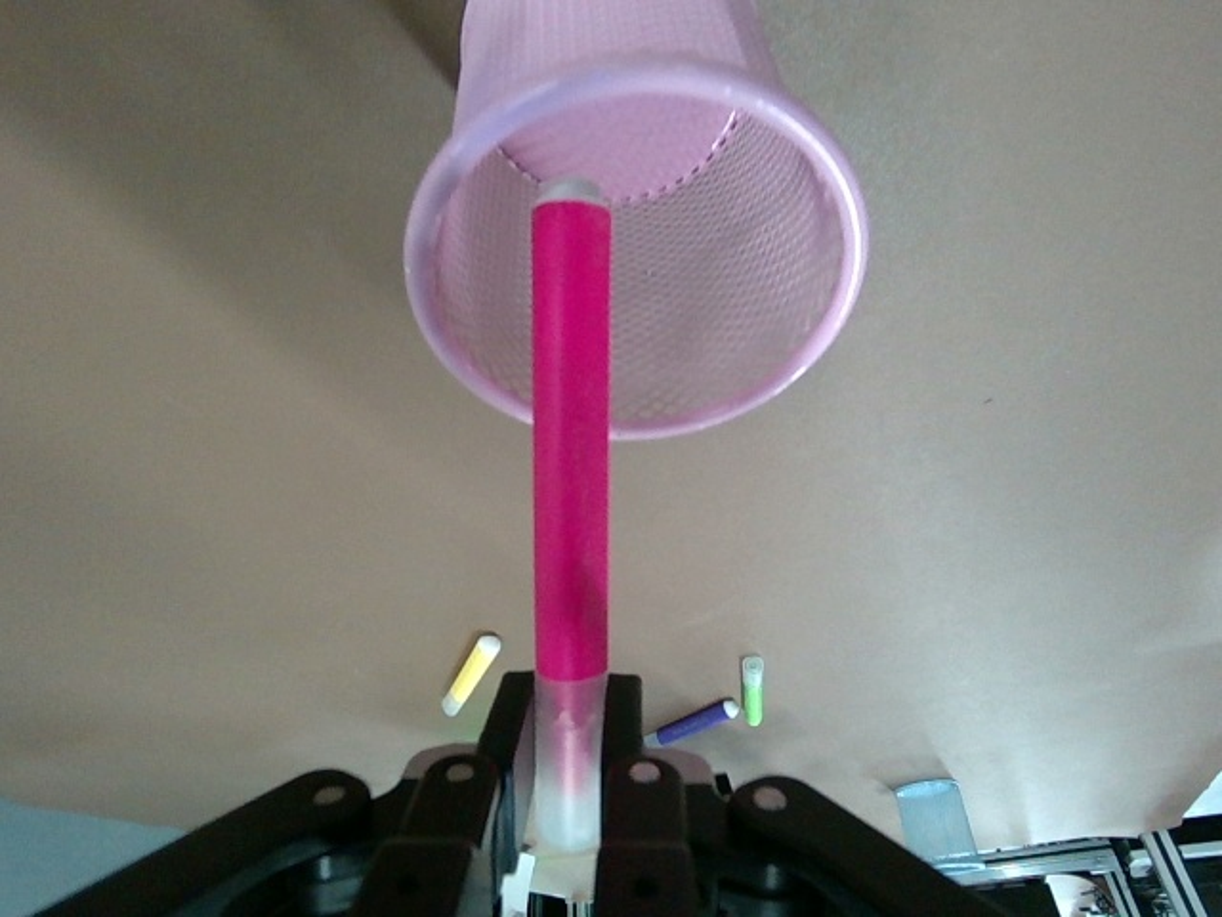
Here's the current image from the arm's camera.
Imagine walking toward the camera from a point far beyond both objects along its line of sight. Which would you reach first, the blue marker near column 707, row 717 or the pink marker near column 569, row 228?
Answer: the blue marker
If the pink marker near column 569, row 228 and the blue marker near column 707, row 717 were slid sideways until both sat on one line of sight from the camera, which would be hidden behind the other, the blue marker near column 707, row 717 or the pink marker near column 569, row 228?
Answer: the blue marker
